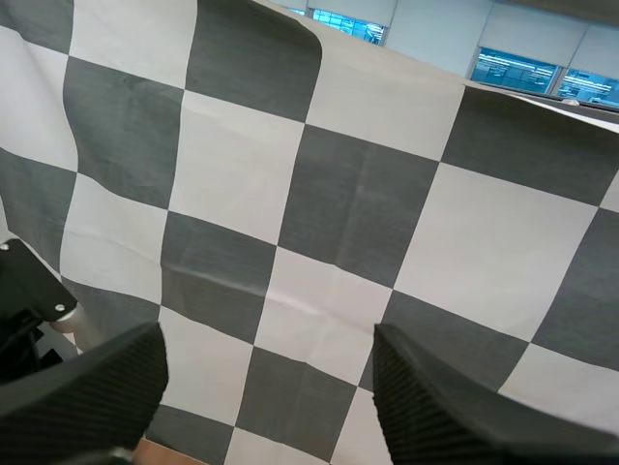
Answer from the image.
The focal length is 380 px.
* **camera range to pixel (x=42, y=86):** 48.8cm
* **farther from camera (pixel (x=39, y=264) vs pixel (x=199, y=62)):** Pixel (x=199, y=62)
* **shallower of pixel (x=80, y=294) and pixel (x=301, y=23):** Pixel (x=301, y=23)
* **pixel (x=112, y=152) depth estimate:** 49.9cm
* **pixel (x=78, y=235) depth (from camera):** 54.8cm
* **spatial distance pixel (x=42, y=86) to pixel (x=78, y=235):** 20.5cm
